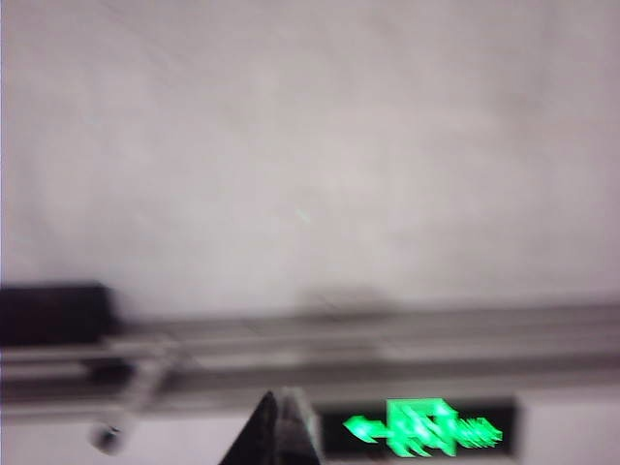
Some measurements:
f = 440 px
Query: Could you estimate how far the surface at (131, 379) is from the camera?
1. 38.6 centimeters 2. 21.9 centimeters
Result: 1
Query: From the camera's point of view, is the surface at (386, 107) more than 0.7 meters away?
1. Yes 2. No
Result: 2
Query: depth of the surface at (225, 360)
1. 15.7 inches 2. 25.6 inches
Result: 1
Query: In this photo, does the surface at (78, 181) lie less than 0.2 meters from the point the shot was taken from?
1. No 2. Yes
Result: 1
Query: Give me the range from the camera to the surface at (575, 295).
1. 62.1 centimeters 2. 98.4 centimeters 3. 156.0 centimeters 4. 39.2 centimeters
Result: 4
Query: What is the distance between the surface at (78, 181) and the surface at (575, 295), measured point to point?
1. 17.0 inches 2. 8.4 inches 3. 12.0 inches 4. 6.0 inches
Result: 1
